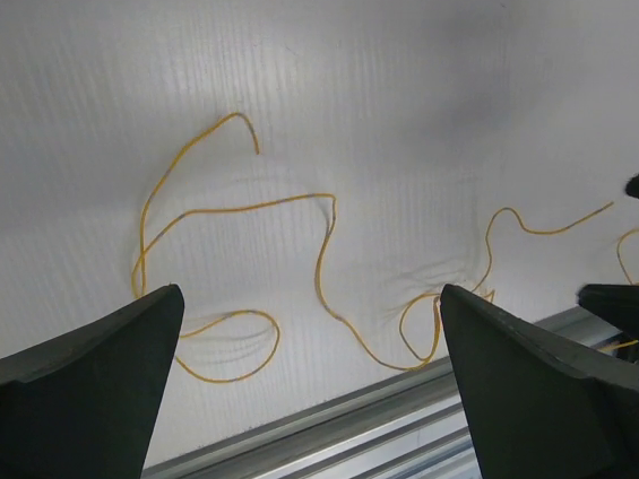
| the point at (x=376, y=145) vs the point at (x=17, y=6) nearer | point at (x=17, y=6) |
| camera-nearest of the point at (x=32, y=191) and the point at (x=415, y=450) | point at (x=32, y=191) |
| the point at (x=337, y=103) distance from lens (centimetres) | 21.9 |
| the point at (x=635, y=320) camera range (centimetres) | 17.2 |
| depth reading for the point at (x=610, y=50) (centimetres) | 28.0 |
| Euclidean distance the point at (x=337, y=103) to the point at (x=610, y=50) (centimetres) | 19.3 |
